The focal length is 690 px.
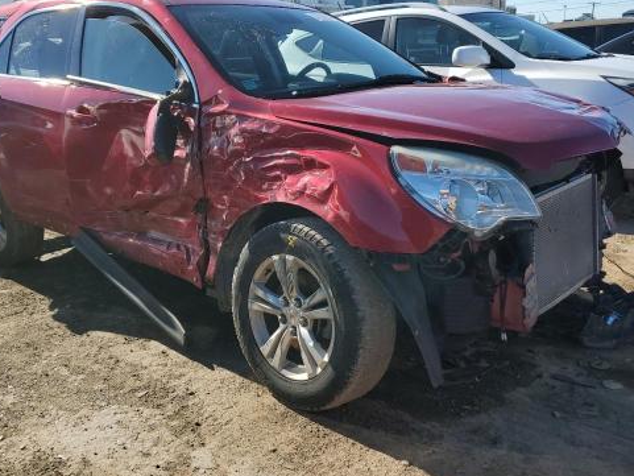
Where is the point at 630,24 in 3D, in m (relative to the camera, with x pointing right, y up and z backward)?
(5.72, 3.90, -12.87)

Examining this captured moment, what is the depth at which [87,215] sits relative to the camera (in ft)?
13.4

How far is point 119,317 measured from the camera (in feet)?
13.9

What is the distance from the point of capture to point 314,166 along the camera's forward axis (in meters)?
2.89

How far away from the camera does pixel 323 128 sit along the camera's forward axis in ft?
9.57

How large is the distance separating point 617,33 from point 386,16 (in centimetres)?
796

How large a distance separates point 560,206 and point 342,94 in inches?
44.1

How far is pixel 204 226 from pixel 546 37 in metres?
4.82

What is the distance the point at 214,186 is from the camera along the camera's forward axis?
3280mm

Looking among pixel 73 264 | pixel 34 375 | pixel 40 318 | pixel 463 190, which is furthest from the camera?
pixel 73 264

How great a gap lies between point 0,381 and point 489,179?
2579 millimetres

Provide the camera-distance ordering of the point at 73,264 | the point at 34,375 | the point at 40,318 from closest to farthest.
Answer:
the point at 34,375 → the point at 40,318 → the point at 73,264

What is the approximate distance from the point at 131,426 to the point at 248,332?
659 mm

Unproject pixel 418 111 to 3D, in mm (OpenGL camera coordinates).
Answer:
(427, 535, -2936)

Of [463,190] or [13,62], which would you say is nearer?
[463,190]

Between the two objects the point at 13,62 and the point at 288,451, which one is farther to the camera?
the point at 13,62

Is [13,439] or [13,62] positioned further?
[13,62]

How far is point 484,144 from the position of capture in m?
2.71

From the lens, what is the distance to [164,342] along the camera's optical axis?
12.7 ft

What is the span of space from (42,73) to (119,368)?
6.68 feet

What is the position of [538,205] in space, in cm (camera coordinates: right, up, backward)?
(91, 14, -292)

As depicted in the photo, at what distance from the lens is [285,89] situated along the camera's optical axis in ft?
11.1

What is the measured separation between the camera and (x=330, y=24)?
4.33m
